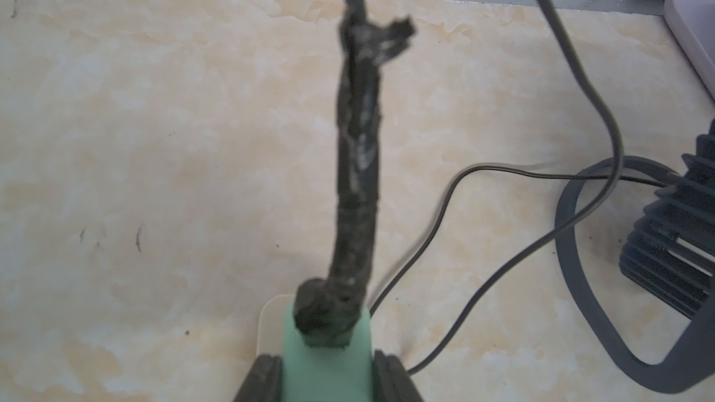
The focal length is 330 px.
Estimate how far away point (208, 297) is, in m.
0.172
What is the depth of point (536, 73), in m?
0.271
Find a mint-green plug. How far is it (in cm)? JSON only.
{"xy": [323, 375], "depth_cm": 7.1}
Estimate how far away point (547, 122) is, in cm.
25.4
